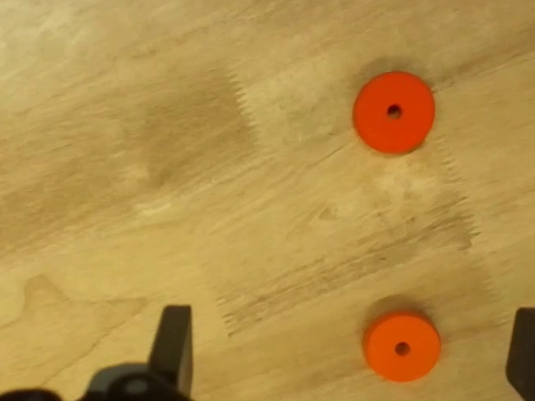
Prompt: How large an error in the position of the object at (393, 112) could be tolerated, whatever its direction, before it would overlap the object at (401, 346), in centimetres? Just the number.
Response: 8

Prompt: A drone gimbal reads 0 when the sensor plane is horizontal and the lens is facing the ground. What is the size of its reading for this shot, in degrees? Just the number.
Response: 5

